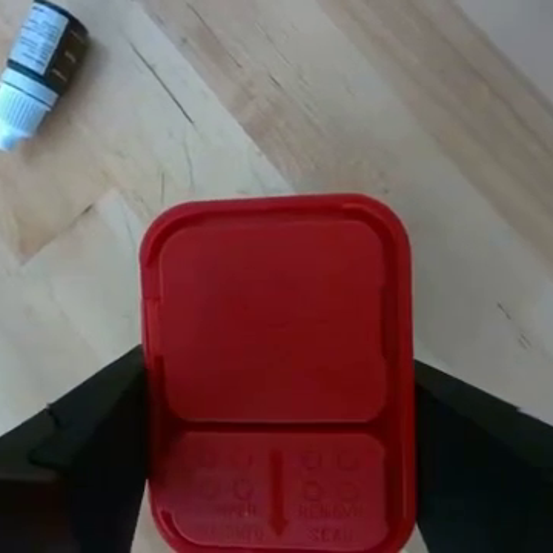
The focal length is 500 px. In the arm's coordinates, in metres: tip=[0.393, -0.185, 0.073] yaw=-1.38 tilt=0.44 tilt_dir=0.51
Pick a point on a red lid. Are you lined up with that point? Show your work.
Red lid: at (275, 332)
Going straight down, the gripper lands at: (268, 368)
Offset right in the picture ≈ 0.003 m
Offset up in the picture ≈ 0.009 m
Picture right, in the arm's axes = (cos(yaw), sin(yaw)) = (cos(-1.38), sin(-1.38)) = (0.190, -0.982)
Picture up, in the arm's axes = (-sin(yaw), cos(yaw)) = (0.982, 0.190)
Move = offset right × picture right + offset up × picture up = 0.003 × (0.190, -0.982) + 0.009 × (0.982, 0.190) = (0.009, -0.001) m
Target = tip + move = (0.393, -0.185) + (0.009, -0.001) = (0.402, -0.186) m
Length of the move = √(0.009² + (-0.001)²) = 0.009 m
Lined up (within 0.02 m)? 0.009 < 0.02, so yes
